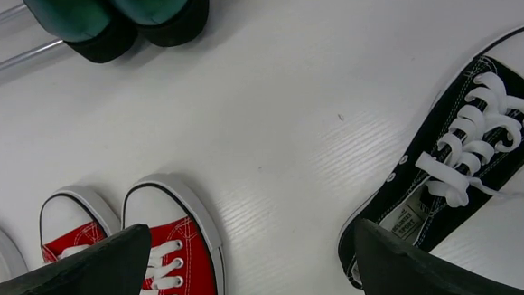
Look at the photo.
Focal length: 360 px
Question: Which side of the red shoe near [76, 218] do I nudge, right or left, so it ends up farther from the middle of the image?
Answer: Right

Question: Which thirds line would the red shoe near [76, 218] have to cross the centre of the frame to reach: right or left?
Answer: Right

